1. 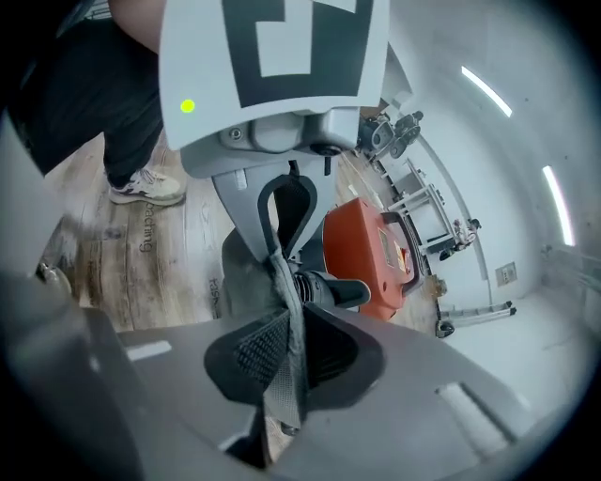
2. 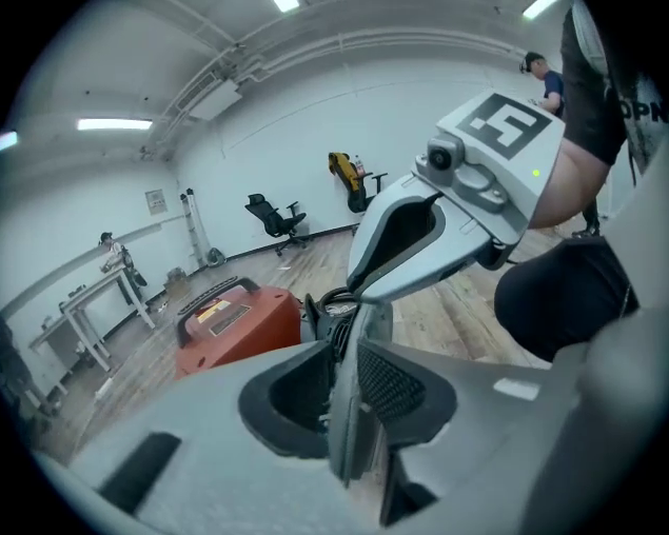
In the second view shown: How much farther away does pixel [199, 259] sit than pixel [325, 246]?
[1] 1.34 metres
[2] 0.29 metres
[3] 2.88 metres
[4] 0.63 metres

[1]

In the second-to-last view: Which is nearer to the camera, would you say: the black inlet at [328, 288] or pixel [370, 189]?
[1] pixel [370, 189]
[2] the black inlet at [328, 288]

[2]

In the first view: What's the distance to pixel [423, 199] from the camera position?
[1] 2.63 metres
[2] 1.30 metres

[1]

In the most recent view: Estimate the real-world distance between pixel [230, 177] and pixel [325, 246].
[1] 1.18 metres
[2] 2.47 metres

[2]

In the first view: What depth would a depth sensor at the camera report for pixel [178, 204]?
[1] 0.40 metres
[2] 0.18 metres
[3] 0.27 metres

[1]

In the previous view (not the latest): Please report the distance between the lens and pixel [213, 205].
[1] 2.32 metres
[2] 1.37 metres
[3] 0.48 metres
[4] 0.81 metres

[3]

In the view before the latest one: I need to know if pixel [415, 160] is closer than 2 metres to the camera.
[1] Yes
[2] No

[2]

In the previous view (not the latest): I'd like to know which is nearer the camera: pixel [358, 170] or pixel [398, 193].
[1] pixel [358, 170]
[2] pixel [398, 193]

[1]

